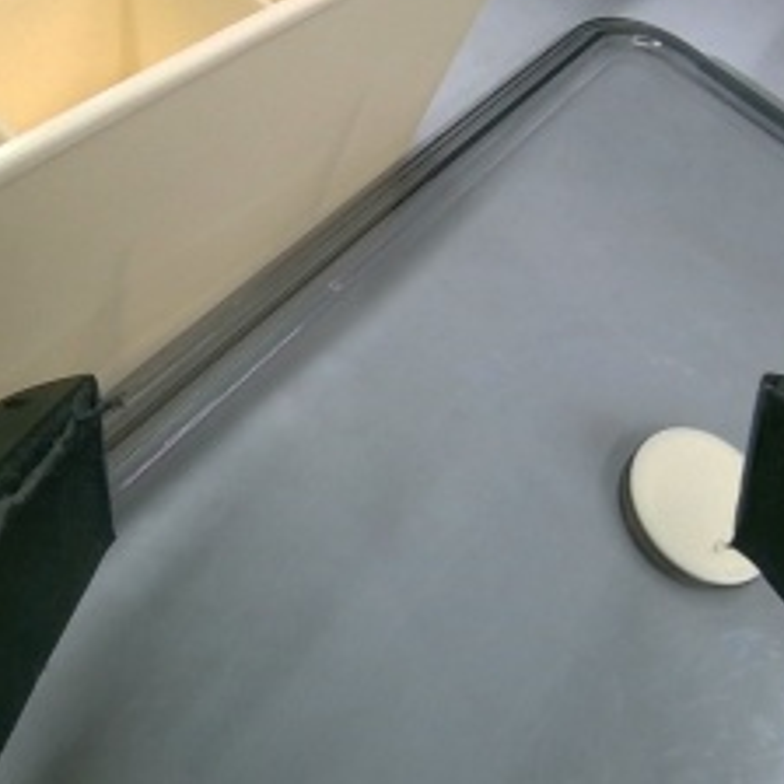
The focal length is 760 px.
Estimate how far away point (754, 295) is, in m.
0.205
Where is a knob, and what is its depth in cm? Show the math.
Pixel: (691, 505)
Endpoints: (677, 427), (696, 580)
Span in pixels = √((696 − 677)² + (580 − 427)²) = 154 px
Physical span ≈ 3.4 cm
Depth = focal length × physical span / span in pixels = 760 × 3.4 / 154 = 16.8 cm
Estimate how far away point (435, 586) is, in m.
0.145
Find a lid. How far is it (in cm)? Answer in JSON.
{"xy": [446, 435], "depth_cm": 16.2}
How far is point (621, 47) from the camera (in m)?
0.246
